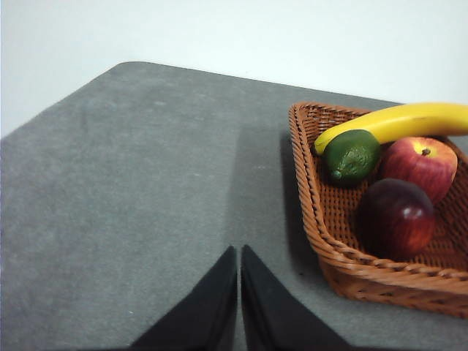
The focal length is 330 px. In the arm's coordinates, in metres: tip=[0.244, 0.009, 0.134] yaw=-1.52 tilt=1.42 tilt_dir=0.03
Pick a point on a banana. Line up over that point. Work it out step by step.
Banana: pixel (398, 121)
Going straight down, the gripper lands: below the picture
Gap right in the picture ≈ 0.195 m
Gap up in the picture ≈ 0.289 m
Picture right, in the arm's axes = (cos(yaw), sin(yaw)) = (cos(-1.52), sin(-1.52)) = (0.051, -0.999)
Picture up, in the arm's axes = (-sin(yaw), cos(yaw)) = (0.999, 0.051)
Move = gap right × picture right + gap up × picture up = 0.195 × (0.051, -0.999) + 0.289 × (0.999, 0.051) = (0.299, -0.180) m
Goal = tip + move = (0.244, 0.009) + (0.299, -0.180) = (0.543, -0.171) m
Distance to move = √(0.299² + (-0.180)²) = 0.349 m
Lined up before moving (within 0.02 m)? 0.349 ≥ 0.02, so no
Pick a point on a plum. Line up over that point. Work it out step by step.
Plum: pixel (396, 218)
Going straight down, the gripper lands: below the picture
Gap right in the picture ≈ 0.130 m
Gap up in the picture ≈ 0.120 m
Picture right, in the arm's axes = (cos(yaw), sin(yaw)) = (cos(-1.52), sin(-1.52)) = (0.051, -0.999)
Picture up, in the arm's axes = (-sin(yaw), cos(yaw)) = (0.999, 0.051)
Move = gap right × picture right + gap up × picture up = 0.130 × (0.051, -0.999) + 0.120 × (0.999, 0.051) = (0.127, -0.124) m
Goal = tip + move = (0.244, 0.009) + (0.127, -0.124) = (0.371, -0.115) m
Distance to move = √(0.127² + (-0.124)²) = 0.177 m
Lined up before moving (within 0.02 m)? 0.177 ≥ 0.02, so no
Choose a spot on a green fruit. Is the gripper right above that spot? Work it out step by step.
Green fruit: pixel (351, 155)
Going straight down, the gripper lands: below the picture
Gap right in the picture ≈ 0.122 m
Gap up in the picture ≈ 0.220 m
Picture right, in the arm's axes = (cos(yaw), sin(yaw)) = (cos(-1.52), sin(-1.52)) = (0.051, -0.999)
Picture up, in the arm's axes = (-sin(yaw), cos(yaw)) = (0.999, 0.051)
Move = gap right × picture right + gap up × picture up = 0.122 × (0.051, -0.999) + 0.220 × (0.999, 0.051) = (0.226, -0.111) m
Goal = tip + move = (0.244, 0.009) + (0.226, -0.111) = (0.470, -0.102) m
Distance to move = √(0.226² + (-0.111)²) = 0.252 m
Lined up (within 0.02 m)? 0.252 ≥ 0.02, so no
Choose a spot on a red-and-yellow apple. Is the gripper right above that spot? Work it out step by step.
Red-and-yellow apple: pixel (418, 165)
Going straight down, the gripper lands: below the picture
Gap right in the picture ≈ 0.174 m
Gap up in the picture ≈ 0.187 m
Picture right, in the arm's axes = (cos(yaw), sin(yaw)) = (cos(-1.52), sin(-1.52)) = (0.051, -0.999)
Picture up, in the arm's axes = (-sin(yaw), cos(yaw)) = (0.999, 0.051)
Move = gap right × picture right + gap up × picture up = 0.174 × (0.051, -0.999) + 0.187 × (0.999, 0.051) = (0.196, -0.164) m
Goal = tip + move = (0.244, 0.009) + (0.196, -0.164) = (0.440, -0.155) m
Distance to move = √(0.196² + (-0.164)²) = 0.256 m
Lined up (within 0.02 m)? 0.256 ≥ 0.02, so no
